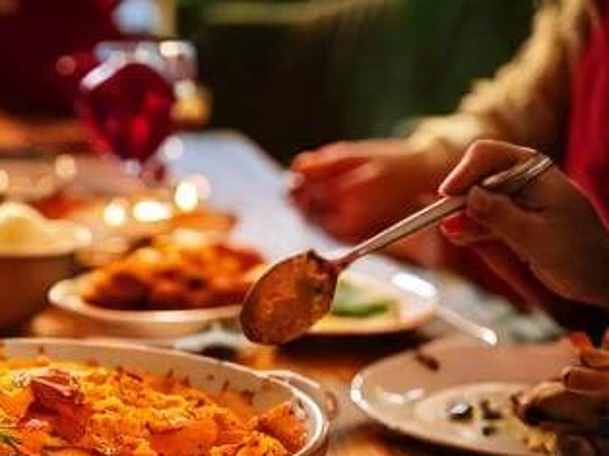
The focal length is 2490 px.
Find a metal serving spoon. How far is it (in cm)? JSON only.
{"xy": [319, 274], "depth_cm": 128.1}
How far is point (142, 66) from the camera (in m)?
1.91
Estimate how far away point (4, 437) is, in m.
1.07
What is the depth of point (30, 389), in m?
1.11
